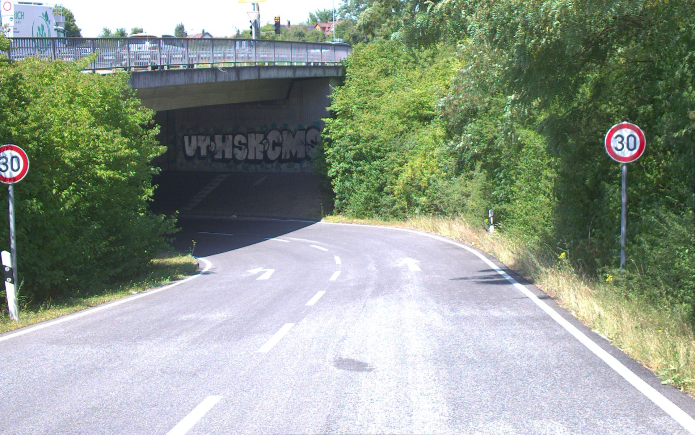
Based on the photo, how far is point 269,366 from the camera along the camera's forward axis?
38.8 ft

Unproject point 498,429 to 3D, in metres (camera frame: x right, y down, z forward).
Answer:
(1.02, 1.43, 8.25)

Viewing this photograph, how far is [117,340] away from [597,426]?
7.54 m

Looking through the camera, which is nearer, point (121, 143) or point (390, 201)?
point (121, 143)

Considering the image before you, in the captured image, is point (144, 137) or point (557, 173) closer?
point (557, 173)

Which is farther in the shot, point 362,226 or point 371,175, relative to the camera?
point 371,175

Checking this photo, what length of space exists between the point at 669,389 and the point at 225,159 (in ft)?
180

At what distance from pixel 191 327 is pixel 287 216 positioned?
37623 millimetres

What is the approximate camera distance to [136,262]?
2809 centimetres

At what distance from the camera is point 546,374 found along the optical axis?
10.8 m

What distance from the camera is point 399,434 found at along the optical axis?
8.24m

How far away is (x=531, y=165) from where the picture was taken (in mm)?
29790

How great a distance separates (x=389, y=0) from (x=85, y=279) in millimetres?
41559

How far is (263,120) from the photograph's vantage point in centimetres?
6197

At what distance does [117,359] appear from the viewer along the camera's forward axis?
12.6 metres

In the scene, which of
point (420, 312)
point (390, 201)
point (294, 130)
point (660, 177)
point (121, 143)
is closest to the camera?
point (420, 312)

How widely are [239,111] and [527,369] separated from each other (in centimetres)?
5283

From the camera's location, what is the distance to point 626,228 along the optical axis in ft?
65.9

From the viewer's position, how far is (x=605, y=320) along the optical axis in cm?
1476

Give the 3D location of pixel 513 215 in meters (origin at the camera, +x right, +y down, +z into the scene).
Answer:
(4.53, 0.05, 33.39)

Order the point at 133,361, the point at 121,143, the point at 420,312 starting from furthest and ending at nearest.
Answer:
the point at 121,143
the point at 420,312
the point at 133,361

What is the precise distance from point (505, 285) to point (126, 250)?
34.5ft

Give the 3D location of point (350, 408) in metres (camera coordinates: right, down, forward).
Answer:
(0.04, 1.44, 9.21)
